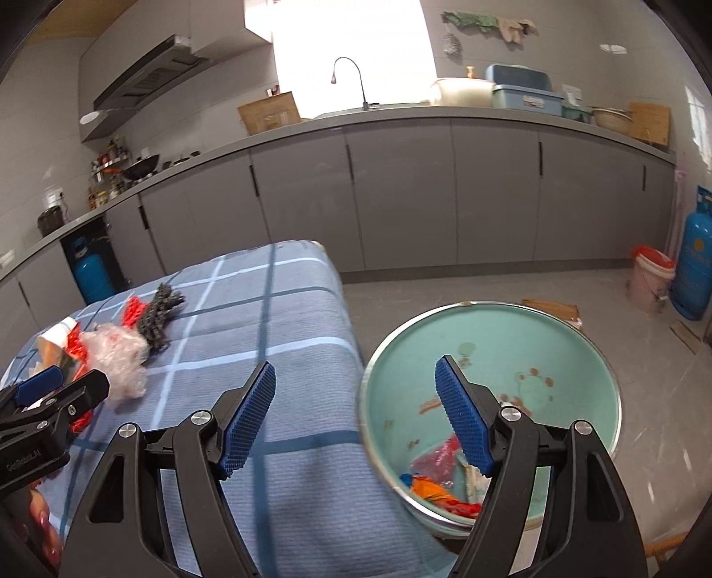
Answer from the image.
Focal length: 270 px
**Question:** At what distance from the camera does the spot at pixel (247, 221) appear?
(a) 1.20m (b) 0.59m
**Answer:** a

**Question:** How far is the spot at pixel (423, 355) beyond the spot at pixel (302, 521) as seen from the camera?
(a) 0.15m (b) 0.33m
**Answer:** a

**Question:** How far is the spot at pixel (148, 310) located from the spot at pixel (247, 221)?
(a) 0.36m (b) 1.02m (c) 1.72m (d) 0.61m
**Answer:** b

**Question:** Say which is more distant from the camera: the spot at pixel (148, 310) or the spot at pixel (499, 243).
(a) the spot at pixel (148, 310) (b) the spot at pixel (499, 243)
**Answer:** b

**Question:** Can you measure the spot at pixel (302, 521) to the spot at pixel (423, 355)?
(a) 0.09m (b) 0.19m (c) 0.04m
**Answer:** b

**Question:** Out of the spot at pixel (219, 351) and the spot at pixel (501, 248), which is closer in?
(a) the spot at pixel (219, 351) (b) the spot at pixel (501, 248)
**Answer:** a

